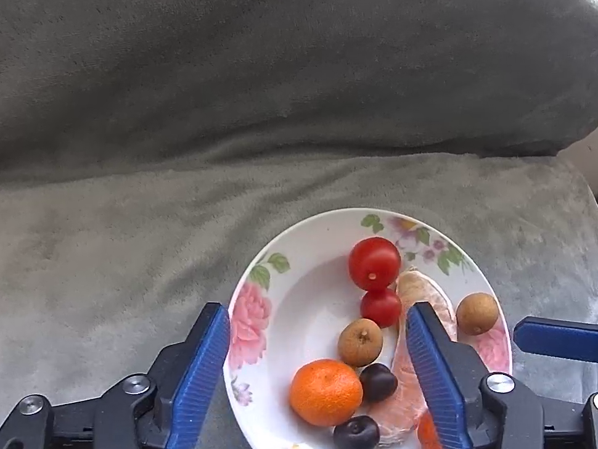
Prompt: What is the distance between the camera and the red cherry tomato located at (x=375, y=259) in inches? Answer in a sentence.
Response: The distance from the camera to the red cherry tomato located at (x=375, y=259) is 8.4 in.

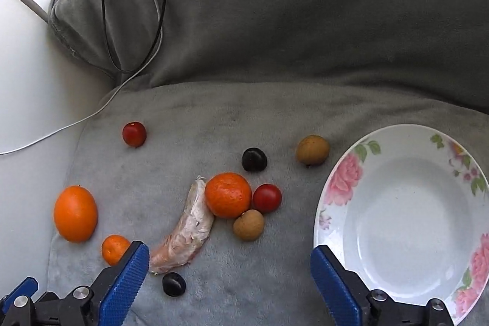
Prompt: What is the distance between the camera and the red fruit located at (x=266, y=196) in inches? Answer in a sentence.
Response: The distance from the camera to the red fruit located at (x=266, y=196) is 7.5 in.

